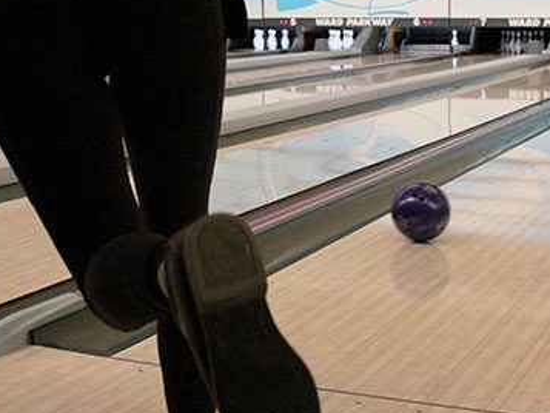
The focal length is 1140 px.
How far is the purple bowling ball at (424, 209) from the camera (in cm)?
321.7
